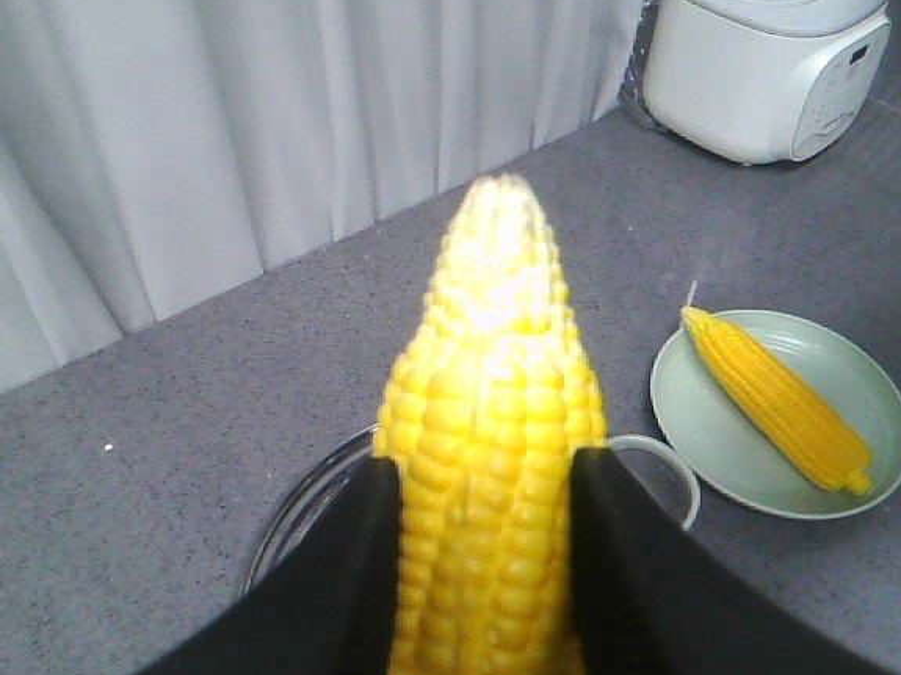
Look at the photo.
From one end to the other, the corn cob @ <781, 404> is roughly 19 cm.
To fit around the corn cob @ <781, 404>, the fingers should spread 5 cm.
